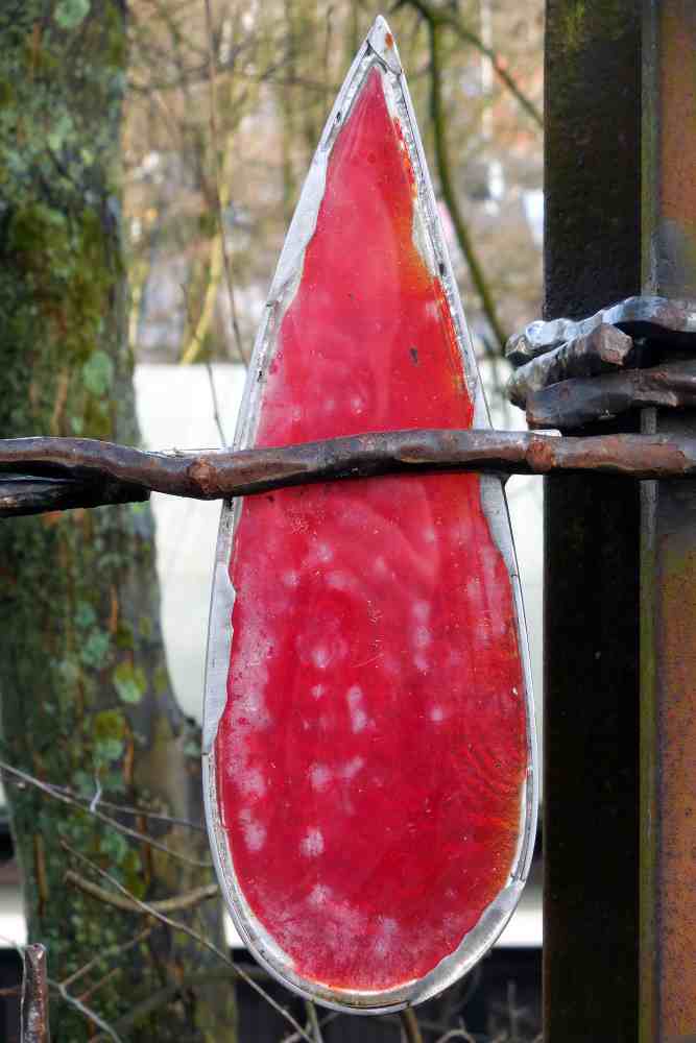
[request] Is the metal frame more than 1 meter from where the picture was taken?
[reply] no
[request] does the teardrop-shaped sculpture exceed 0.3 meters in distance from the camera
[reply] yes
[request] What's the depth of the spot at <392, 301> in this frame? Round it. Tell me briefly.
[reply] Roughly 0.65 meters.
